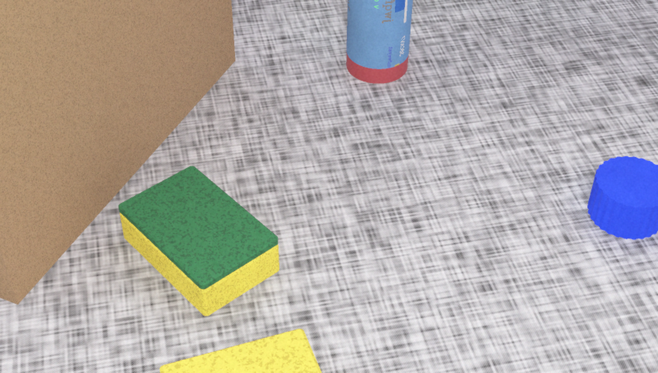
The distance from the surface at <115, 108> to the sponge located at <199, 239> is 11.8 centimetres.
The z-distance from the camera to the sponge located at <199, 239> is 64.1 centimetres.
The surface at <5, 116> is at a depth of 57.3 centimetres.
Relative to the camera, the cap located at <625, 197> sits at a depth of 67.6 centimetres.
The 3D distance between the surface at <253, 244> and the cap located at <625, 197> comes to 25.8 centimetres.
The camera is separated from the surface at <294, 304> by 64.4 centimetres.
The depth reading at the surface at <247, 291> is 65.1 centimetres.
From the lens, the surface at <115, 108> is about 68.4 centimetres away.
